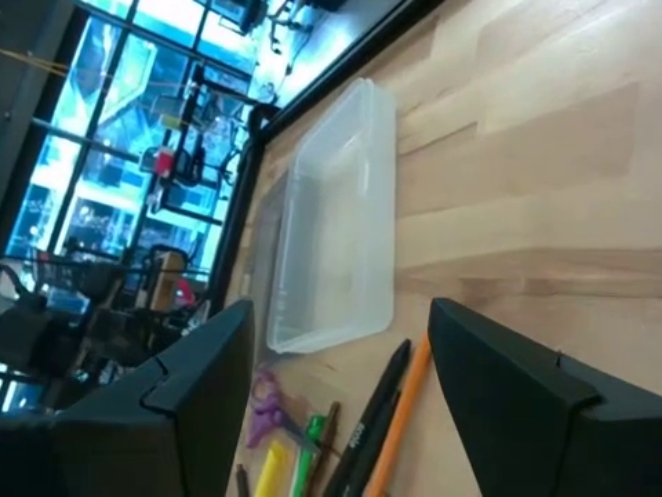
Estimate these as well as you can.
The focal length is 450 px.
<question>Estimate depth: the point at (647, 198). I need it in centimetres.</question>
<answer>18.1</answer>
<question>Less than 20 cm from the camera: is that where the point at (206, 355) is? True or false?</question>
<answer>true</answer>
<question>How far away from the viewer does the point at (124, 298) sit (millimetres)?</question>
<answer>466</answer>
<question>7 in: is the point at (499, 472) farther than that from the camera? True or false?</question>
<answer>false</answer>
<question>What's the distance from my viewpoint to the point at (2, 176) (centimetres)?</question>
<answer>355.1</answer>
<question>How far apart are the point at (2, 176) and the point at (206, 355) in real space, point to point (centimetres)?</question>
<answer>444.0</answer>
